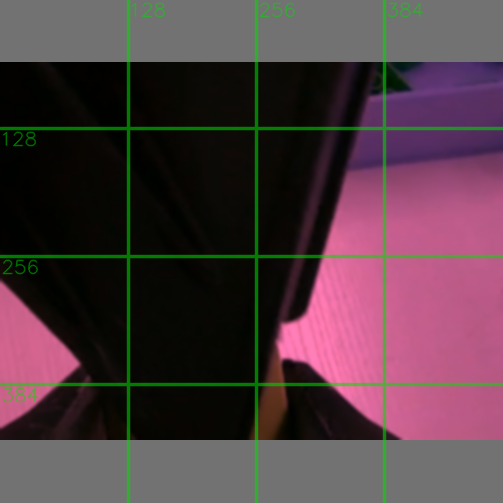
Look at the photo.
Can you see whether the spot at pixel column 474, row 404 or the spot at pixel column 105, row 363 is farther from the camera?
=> the spot at pixel column 474, row 404
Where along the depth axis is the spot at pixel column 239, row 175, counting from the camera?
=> roughly 3.4 in
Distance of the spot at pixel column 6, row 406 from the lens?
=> roughly 14.4 in
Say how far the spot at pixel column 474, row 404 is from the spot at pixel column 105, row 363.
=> roughly 13.5 in
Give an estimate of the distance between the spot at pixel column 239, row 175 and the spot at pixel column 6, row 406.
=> roughly 12.6 in
